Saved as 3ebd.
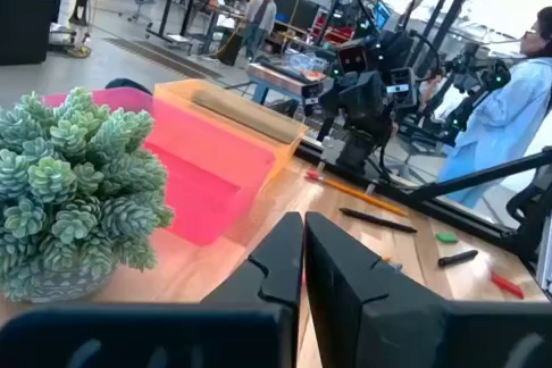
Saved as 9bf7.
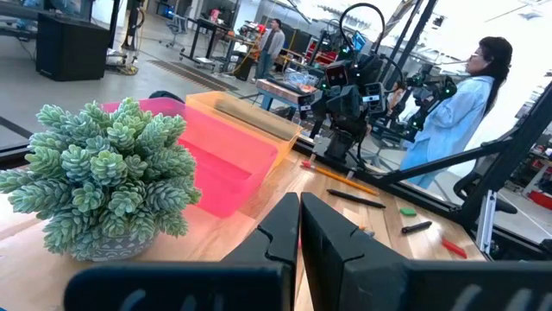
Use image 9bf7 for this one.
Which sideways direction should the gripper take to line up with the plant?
left
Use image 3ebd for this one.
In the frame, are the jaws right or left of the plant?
right
